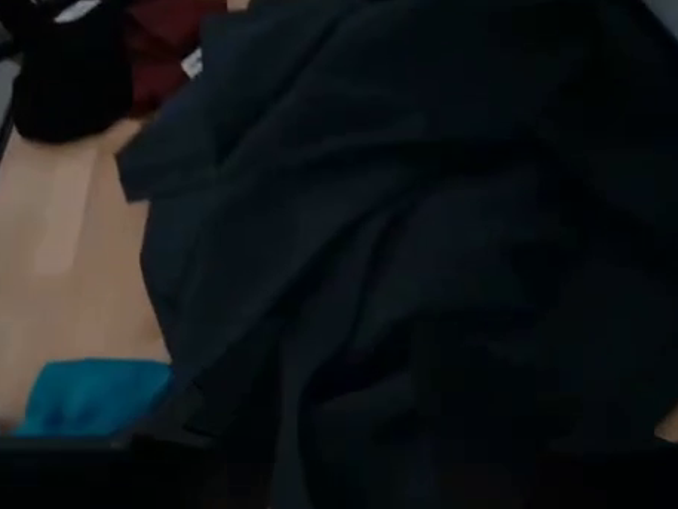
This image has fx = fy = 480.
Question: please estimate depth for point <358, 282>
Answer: 20.7 centimetres

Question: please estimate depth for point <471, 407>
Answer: 7.8 centimetres

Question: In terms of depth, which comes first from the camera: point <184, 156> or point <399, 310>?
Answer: point <399, 310>

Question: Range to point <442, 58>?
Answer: 22.4 centimetres

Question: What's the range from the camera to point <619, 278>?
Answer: 22.9 centimetres

